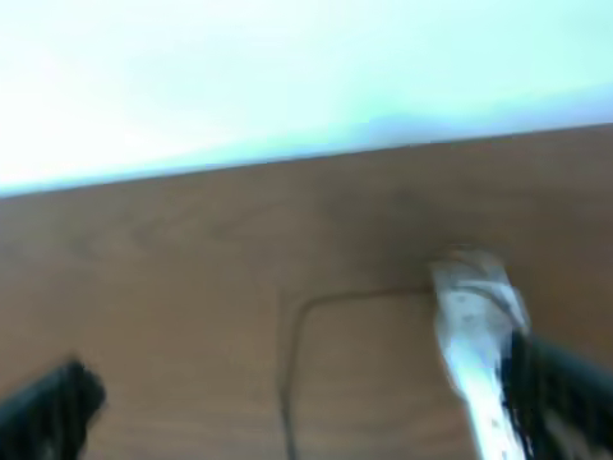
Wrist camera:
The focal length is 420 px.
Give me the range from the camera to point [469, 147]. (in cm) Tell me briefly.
From the viewpoint of this photo, point [469, 147] is 50.1 centimetres away.
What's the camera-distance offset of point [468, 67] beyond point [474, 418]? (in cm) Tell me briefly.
How much farther point [468, 67] is than point [474, 418] from the camera: 13.0 centimetres.
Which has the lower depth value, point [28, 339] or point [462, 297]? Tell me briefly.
Comparing point [28, 339] with point [462, 297], the nearer to the camera is point [462, 297].
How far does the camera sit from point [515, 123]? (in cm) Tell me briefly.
From the viewpoint of this photo, point [515, 123] is 53.5 centimetres away.
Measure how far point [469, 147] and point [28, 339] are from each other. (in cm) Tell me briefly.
The distance separating point [469, 147] and point [28, 339] is roughly 55.7 centimetres.
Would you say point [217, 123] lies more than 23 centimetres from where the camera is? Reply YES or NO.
YES
